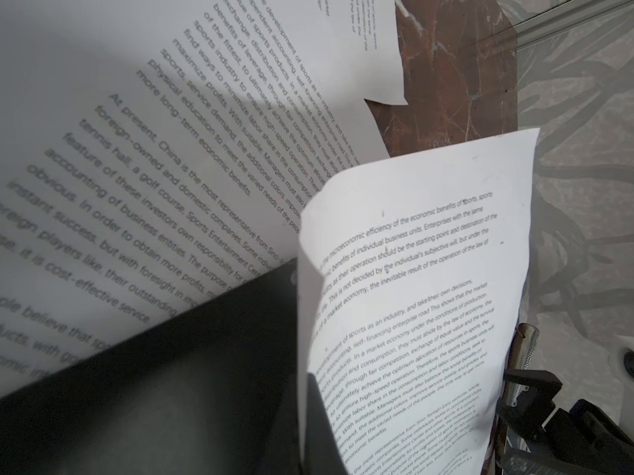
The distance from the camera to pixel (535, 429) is 0.277 m.
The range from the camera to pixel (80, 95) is 0.079 m.
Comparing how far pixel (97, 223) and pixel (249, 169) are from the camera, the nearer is pixel (97, 223).
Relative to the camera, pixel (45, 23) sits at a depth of 0.073 m.
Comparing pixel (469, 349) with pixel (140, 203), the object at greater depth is pixel (469, 349).
